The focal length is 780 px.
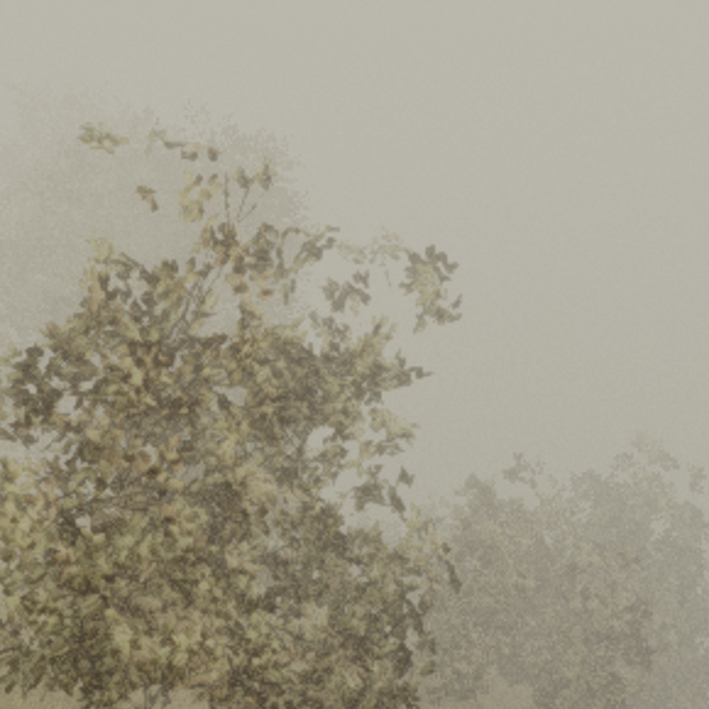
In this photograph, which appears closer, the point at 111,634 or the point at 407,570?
the point at 111,634

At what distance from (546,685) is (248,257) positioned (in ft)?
45.6

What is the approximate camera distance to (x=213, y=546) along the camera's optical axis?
7.33 m

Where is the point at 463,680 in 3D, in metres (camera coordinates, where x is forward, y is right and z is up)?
(16.19, 2.26, -6.61)

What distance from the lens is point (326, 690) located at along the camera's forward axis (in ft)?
27.3

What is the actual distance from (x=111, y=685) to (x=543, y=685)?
12662 millimetres

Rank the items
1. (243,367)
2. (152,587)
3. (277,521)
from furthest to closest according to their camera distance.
(277,521)
(152,587)
(243,367)

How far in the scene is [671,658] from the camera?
22.4 metres

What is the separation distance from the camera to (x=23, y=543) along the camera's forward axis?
17.8ft

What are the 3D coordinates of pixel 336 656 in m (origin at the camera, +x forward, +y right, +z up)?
(8.75, -0.17, -3.28)

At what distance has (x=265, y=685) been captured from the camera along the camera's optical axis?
758 centimetres

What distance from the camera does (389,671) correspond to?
8983mm

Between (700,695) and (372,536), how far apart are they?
59.7ft

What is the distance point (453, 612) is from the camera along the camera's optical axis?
638 inches

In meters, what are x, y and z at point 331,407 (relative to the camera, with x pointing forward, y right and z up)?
(7.50, -0.20, -0.49)

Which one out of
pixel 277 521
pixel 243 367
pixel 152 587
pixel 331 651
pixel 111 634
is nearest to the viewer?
pixel 243 367

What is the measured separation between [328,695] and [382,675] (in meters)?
0.80

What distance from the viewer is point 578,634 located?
1627 cm

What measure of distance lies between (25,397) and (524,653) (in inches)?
605

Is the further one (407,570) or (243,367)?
(407,570)

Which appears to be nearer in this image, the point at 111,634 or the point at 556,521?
the point at 111,634

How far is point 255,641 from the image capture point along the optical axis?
802 cm

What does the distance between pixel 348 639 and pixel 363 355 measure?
12.8 ft
